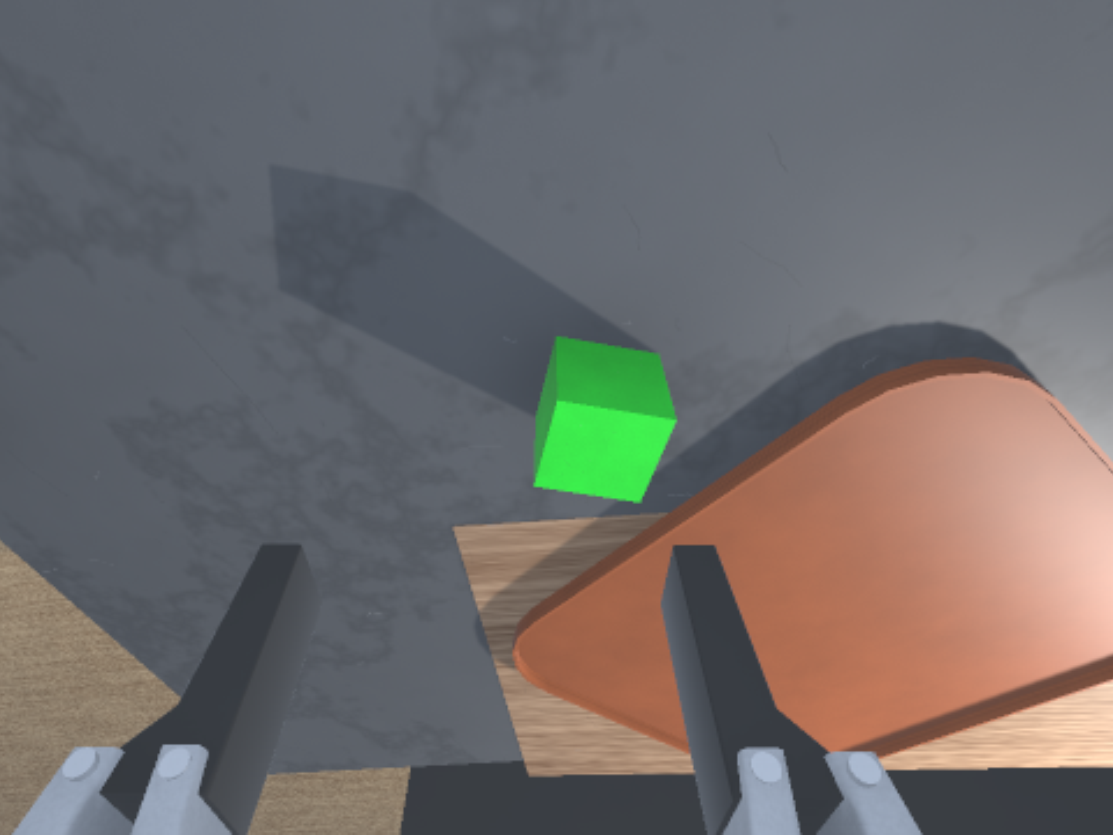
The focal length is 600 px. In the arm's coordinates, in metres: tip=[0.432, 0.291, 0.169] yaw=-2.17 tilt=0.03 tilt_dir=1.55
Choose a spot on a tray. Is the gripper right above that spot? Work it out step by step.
Tray: pixel (898, 571)
Where the gripper would land: (513, 312)
Offset right in the picture ≈ 0.205 m
Offset up in the picture ≈ -0.153 m
Picture right, in the arm's axes = (cos(yaw), sin(yaw)) = (cos(-2.17), sin(-2.17)) = (-0.564, -0.826)
Picture up, in the arm's axes = (-sin(yaw), cos(yaw)) = (0.826, -0.564)
Move = offset right × picture right + offset up × picture up = 0.205 × (-0.564, -0.826) + (-0.153) × (0.826, -0.564) = (-0.242, -0.083) m
New position = tip + move = (0.432, 0.291) + (-0.242, -0.083) = (0.190, 0.208) m
Distance to move = √((-0.242)² + (-0.083)²) = 0.256 m
Lined up (within 0.02 m)? 0.256 ≥ 0.02, so no
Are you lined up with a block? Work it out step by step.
Block: pixel (601, 420)
Where the gripper would land: (513, 312)
Offset right in the picture ≈ 0.032 m
Offset up in the picture ≈ -0.019 m
Picture right, in the arm's axes = (cos(yaw), sin(yaw)) = (cos(-2.17), sin(-2.17)) = (-0.564, -0.826)
Picture up, in the arm's axes = (-sin(yaw), cos(yaw)) = (0.826, -0.564)
Move = offset right × picture right + offset up × picture up = 0.032 × (-0.564, -0.826) + (-0.019) × (0.826, -0.564) = (-0.034, -0.016) m
New position = tip + move = (0.432, 0.291) + (-0.034, -0.016) = (0.398, 0.275) m
Distance to move = √((-0.034)² + (-0.016)²) = 0.038 m
Lined up (within 0.02 m)? 0.038 ≥ 0.02, so no
